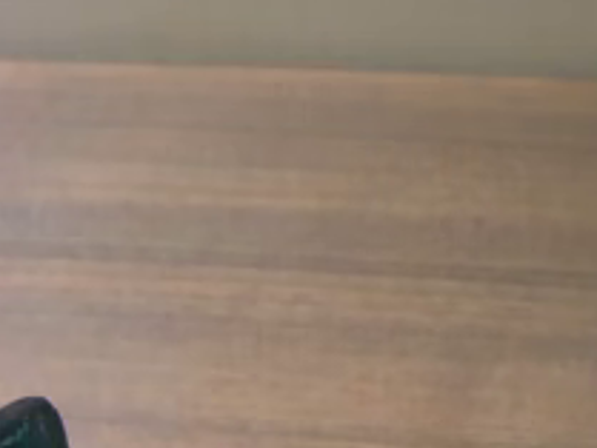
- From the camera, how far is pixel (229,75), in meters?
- 0.652m
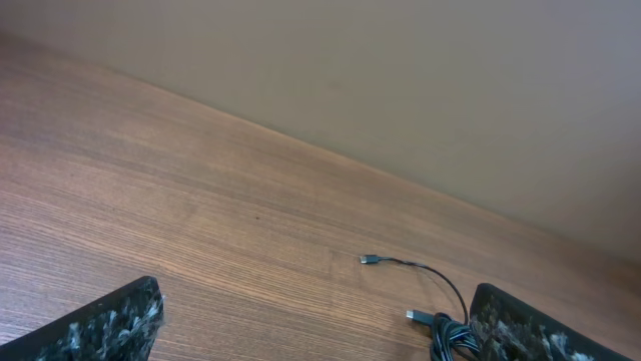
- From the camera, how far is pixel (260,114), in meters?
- 0.612m
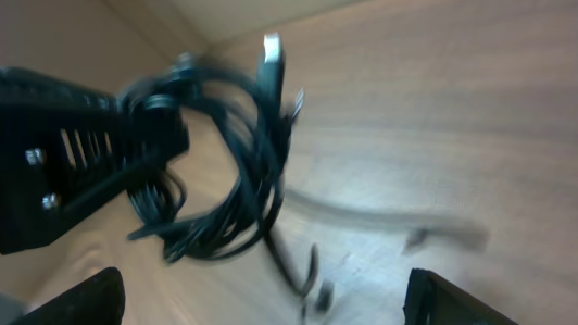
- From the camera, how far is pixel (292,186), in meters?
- 0.424m
